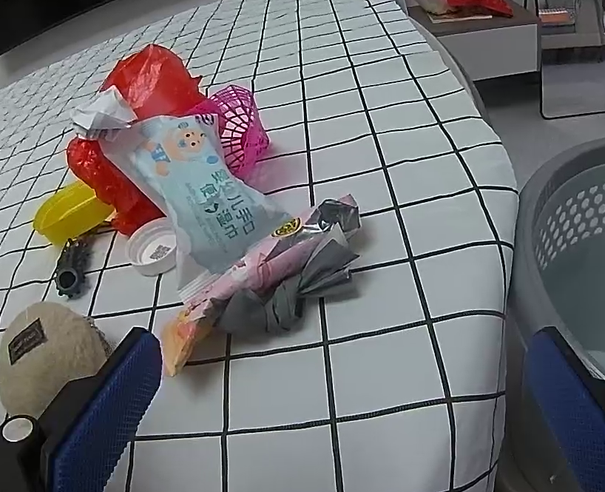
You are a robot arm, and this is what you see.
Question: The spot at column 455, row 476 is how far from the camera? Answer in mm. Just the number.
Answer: 157

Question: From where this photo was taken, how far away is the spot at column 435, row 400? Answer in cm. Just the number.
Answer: 16.9

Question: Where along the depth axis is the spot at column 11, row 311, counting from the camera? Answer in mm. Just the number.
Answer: 274

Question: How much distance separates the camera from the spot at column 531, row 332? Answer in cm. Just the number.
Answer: 20.7

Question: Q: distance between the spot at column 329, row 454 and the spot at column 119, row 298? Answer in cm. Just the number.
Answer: 15.8

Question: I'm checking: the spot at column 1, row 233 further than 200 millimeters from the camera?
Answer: yes

